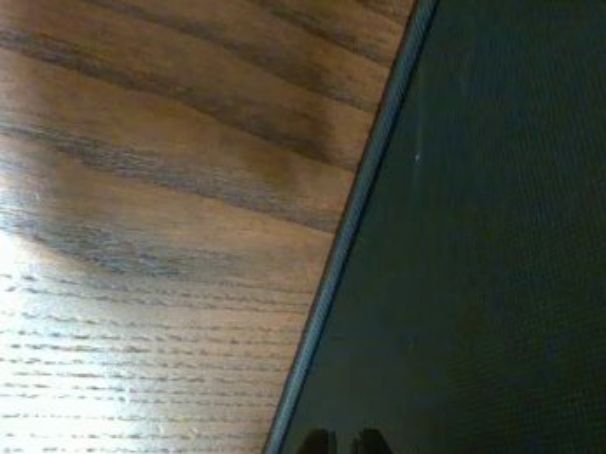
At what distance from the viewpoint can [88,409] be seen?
0.127 meters

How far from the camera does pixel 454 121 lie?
9.9 cm

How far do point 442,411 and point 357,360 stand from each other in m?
0.030

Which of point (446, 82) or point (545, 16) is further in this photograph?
point (446, 82)

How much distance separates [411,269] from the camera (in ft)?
0.340

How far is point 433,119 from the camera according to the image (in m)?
0.105

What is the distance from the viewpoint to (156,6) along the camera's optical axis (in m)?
0.104

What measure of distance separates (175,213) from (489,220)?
64mm

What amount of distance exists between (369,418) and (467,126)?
57 millimetres

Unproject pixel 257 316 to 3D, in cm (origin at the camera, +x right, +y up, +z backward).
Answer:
(-1.0, -2.1, -13.4)

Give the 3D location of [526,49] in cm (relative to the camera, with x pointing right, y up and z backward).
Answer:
(3.4, 2.7, -8.6)

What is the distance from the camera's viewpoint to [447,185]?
98 mm

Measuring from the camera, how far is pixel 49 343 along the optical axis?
0.119 metres

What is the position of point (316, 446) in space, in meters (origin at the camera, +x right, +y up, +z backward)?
(0.002, -0.032, -0.082)

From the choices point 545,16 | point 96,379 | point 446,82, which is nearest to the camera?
point 545,16

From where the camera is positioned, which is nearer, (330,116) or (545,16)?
(545,16)

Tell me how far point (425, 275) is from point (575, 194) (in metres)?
0.033

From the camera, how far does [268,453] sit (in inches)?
5.84

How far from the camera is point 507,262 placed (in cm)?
8.1

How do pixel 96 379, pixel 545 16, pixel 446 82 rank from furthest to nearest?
pixel 96 379 > pixel 446 82 > pixel 545 16

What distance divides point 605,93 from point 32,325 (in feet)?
0.360

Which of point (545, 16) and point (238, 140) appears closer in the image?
point (545, 16)
